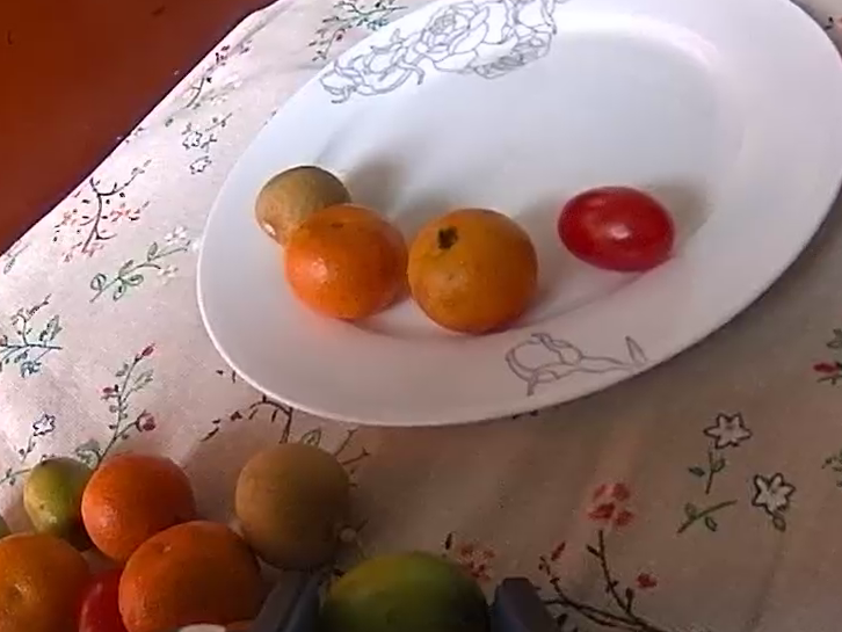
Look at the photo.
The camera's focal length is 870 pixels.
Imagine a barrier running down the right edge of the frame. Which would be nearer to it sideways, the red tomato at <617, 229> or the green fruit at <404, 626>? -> the red tomato
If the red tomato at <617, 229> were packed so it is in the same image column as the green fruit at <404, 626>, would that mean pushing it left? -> yes
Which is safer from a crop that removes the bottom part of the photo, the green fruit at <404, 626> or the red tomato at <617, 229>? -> the red tomato
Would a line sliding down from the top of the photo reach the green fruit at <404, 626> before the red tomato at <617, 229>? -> no
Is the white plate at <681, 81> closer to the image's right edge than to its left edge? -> yes
